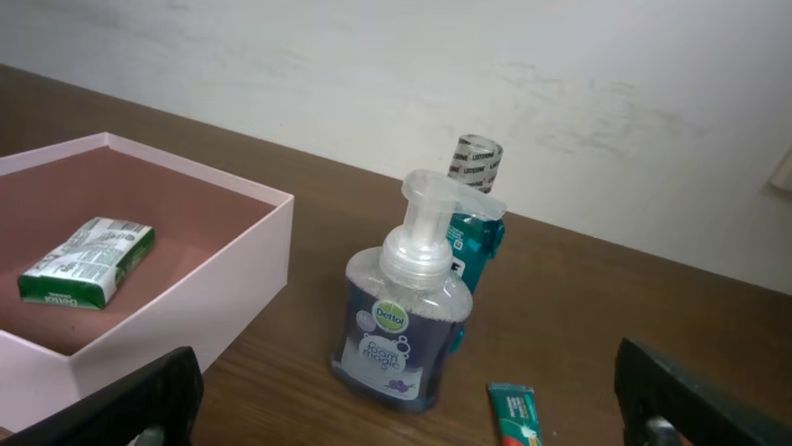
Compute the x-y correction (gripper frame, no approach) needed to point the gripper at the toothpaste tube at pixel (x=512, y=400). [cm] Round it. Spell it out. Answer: Right by nine centimetres, down by seventeen centimetres
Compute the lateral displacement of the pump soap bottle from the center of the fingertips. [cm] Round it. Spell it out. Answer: Right by one centimetre
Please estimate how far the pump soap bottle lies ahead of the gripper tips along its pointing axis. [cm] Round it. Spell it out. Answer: Twelve centimetres
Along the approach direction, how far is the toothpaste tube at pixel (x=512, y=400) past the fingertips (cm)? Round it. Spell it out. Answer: Fourteen centimetres
